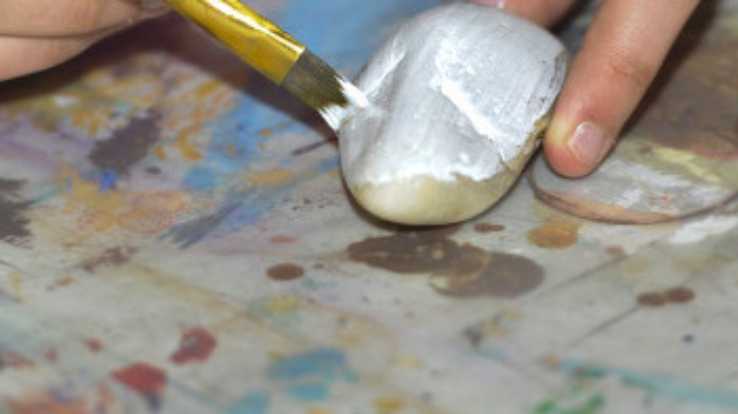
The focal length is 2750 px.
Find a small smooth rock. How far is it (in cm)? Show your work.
Pixel: (451, 114)
Edges: (366, 209), (530, 22)
Span in pixels = sqrt((530 - 366)**2 + (209 - 22)**2) = 249 px
Real span ~ 4.2 cm
Distance = focal length * real span / span in pixels = 2750 * 4.2 / 249 = 46.4 cm
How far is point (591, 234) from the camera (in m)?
0.461
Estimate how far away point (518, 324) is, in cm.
44.0
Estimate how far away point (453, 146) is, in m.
0.452
